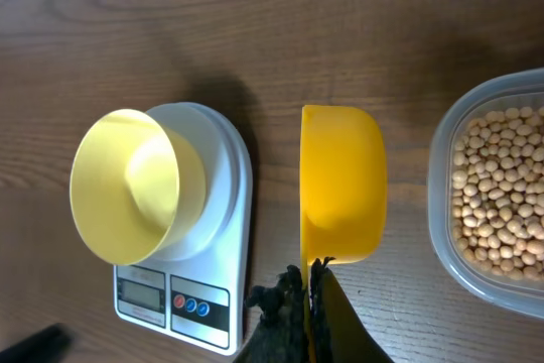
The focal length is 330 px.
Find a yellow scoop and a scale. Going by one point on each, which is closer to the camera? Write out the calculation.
Yellow scoop: at (344, 169), depth ≈ 10.2 cm
Scale: at (177, 290), depth ≈ 30.1 cm
Compare the depths: 10.2 < 30.1
Closer: yellow scoop
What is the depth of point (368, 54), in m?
0.263
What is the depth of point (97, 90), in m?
0.392
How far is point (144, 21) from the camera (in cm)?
36.6
